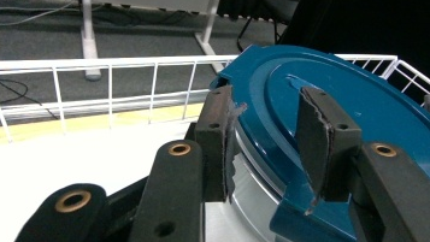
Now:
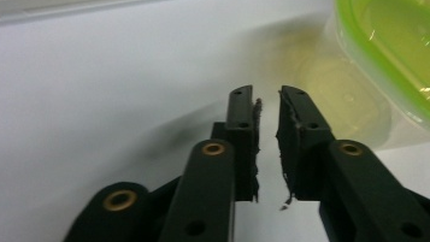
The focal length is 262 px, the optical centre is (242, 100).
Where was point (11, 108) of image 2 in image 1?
out of view
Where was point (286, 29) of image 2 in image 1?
out of view
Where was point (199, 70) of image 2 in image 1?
out of view
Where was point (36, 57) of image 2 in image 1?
out of view
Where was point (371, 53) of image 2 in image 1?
out of view
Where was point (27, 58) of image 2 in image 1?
out of view
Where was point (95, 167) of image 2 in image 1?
out of view
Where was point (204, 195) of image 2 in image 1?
on the gripper
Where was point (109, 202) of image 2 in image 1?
on the gripper
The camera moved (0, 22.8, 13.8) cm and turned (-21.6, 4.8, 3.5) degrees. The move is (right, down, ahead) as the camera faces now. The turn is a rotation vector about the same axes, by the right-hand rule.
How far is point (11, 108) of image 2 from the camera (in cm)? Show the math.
Same point in image 1: out of view, so can't triangulate
Depth by eye ≈ 10.7 cm
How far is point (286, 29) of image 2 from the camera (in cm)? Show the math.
Same point in image 1: out of view, so can't triangulate
Depth by eye ≈ 19.2 cm
